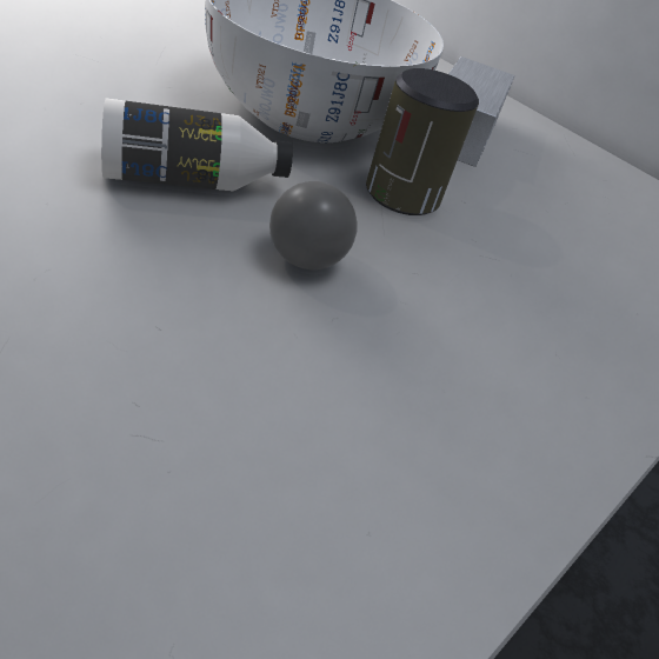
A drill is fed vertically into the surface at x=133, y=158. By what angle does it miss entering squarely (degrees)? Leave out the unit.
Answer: 85
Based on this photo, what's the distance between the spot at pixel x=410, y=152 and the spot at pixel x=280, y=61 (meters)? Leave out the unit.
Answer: 0.135
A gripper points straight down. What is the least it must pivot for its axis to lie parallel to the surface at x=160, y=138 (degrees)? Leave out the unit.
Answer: 38
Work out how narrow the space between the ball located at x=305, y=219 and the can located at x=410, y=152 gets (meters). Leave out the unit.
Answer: 0.089
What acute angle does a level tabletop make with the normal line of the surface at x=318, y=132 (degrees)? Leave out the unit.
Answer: 44
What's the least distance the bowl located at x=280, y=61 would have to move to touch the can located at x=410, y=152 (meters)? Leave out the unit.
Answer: 0.007
